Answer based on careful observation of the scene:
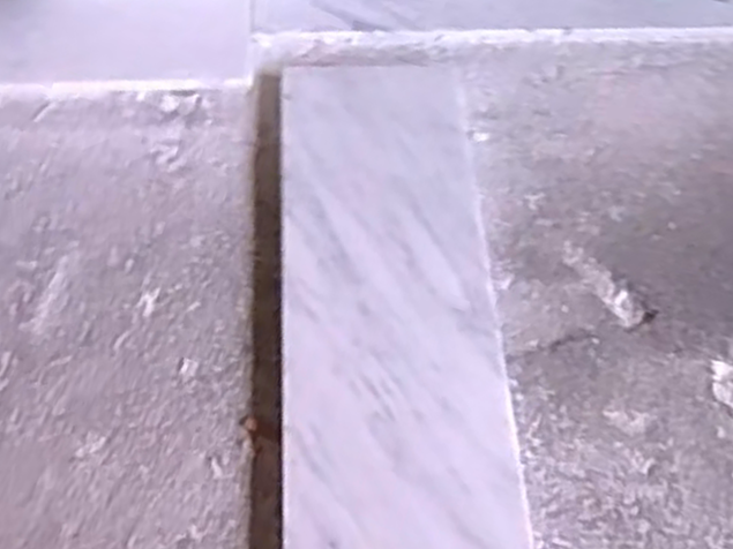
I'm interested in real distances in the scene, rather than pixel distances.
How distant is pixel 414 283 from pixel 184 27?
0.403 meters

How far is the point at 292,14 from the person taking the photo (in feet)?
2.842

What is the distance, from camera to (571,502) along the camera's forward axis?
624mm

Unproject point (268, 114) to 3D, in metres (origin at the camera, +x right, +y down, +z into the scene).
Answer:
(-0.085, -0.138, 0.786)

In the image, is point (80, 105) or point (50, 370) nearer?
point (50, 370)

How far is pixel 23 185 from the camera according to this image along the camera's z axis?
2.403 feet

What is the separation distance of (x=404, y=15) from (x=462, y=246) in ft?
0.918

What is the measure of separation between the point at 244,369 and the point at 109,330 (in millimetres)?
106

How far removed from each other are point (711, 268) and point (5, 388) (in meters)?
0.530

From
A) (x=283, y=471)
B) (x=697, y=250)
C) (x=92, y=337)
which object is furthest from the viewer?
(x=697, y=250)

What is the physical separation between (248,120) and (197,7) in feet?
0.616

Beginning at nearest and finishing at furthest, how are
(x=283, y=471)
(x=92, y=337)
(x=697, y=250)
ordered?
(x=283, y=471)
(x=92, y=337)
(x=697, y=250)

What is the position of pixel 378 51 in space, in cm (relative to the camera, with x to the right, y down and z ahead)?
(1.0, -20.7, 84.3)

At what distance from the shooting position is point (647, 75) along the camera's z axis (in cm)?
85.6

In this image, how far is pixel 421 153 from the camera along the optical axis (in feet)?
2.493

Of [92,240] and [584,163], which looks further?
[584,163]

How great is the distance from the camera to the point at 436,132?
0.777 metres

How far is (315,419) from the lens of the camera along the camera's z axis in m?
0.617

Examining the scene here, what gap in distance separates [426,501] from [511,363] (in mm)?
133

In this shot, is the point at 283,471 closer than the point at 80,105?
Yes

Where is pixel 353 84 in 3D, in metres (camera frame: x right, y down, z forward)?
(-0.012, -0.167, 0.804)

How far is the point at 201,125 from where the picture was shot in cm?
78.2

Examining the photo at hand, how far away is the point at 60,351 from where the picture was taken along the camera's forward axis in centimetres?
65.9
